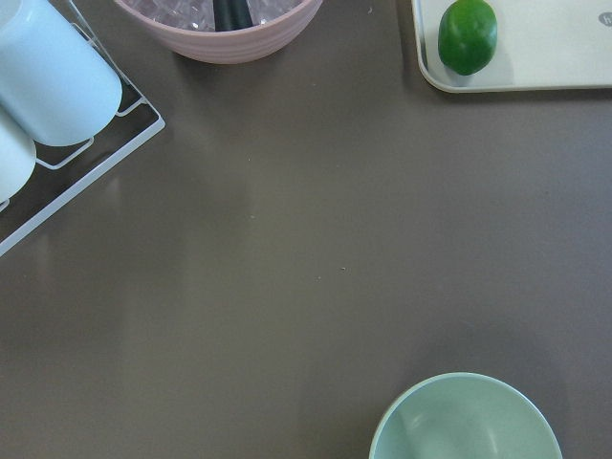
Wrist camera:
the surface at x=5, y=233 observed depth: 0.375 m.
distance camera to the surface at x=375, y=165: 0.399 m.
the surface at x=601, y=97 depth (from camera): 0.420 m.
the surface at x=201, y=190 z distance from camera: 0.389 m.
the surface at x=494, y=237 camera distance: 0.389 m.
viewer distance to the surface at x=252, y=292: 0.373 m.
